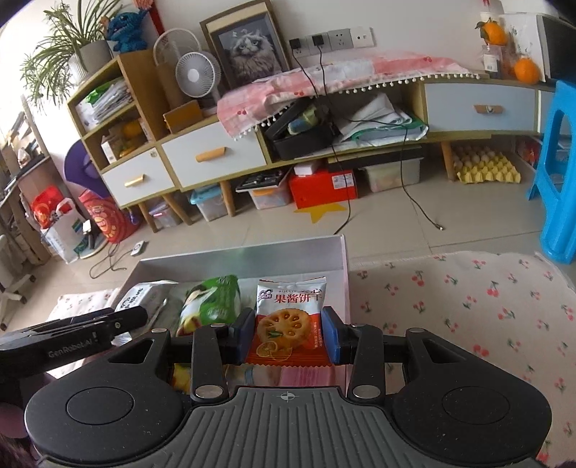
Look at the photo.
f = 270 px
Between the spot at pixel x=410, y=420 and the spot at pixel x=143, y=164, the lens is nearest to the spot at pixel x=410, y=420.
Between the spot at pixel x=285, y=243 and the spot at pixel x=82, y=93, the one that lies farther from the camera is the spot at pixel x=82, y=93.
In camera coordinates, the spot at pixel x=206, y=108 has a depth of 860 mm.
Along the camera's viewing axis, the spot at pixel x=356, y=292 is 239 mm out.
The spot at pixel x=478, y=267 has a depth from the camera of 214 mm.
